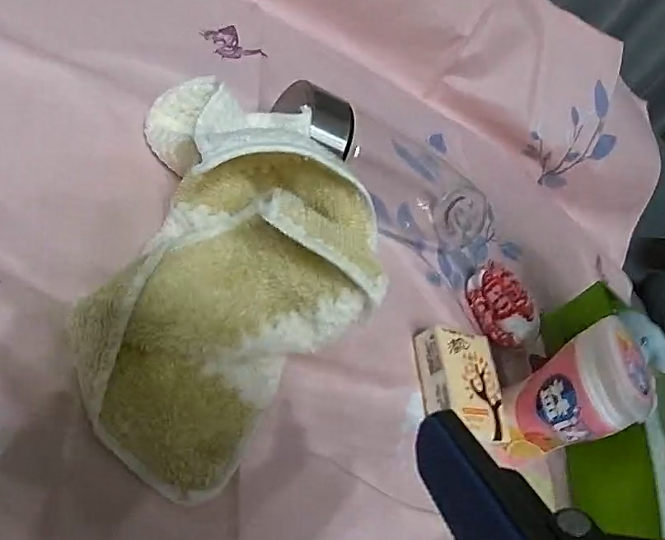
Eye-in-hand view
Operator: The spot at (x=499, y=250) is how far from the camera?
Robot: 46.0 cm
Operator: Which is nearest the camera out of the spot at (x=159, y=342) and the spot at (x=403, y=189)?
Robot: The spot at (x=159, y=342)
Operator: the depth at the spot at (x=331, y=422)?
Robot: 24.2 cm
